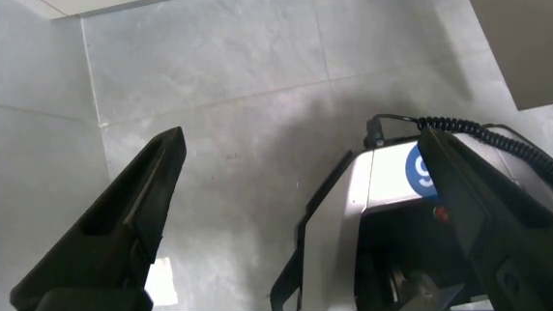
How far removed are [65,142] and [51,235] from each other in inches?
6.88

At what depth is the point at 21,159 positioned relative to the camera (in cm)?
51.0

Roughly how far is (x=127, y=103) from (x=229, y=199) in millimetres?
320

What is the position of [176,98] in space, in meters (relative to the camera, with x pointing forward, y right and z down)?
(0.724, -0.228, -0.131)

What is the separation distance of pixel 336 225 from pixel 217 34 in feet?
1.632

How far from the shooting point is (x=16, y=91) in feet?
1.715

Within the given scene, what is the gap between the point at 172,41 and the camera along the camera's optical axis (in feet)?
2.357

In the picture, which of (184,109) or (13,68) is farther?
(184,109)

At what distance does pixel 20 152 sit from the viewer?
51.0 centimetres

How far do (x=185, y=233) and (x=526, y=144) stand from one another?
2.206 feet

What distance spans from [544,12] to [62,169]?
0.848 m

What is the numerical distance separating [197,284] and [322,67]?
575 millimetres

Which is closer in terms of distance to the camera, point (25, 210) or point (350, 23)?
point (25, 210)

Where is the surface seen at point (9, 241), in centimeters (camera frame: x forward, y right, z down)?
(46.4, -38.7, 12.5)

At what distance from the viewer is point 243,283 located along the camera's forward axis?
0.741 m

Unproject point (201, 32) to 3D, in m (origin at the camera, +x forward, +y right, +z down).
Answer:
(0.714, -0.169, -0.278)

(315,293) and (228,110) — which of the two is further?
(228,110)

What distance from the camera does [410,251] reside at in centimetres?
46.5

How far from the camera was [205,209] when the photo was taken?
28.66 inches

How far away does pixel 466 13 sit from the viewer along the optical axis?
0.682 metres

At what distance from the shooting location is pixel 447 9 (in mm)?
686
